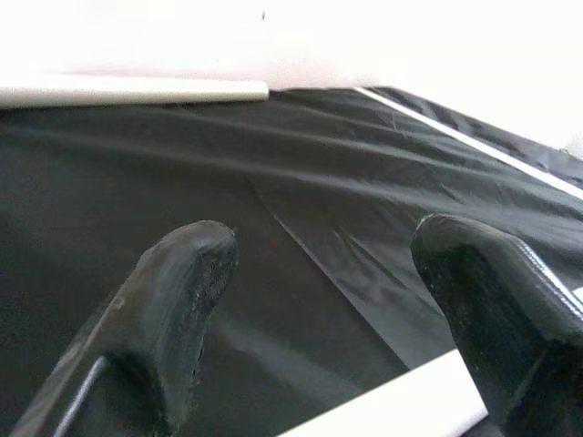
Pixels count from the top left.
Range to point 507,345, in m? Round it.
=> Around 0.06 m.
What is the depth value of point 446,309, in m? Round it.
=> Roughly 0.08 m from the viewpoint.
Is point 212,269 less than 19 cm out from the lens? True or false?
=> true
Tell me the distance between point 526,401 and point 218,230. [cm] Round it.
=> My estimate is 7 cm.
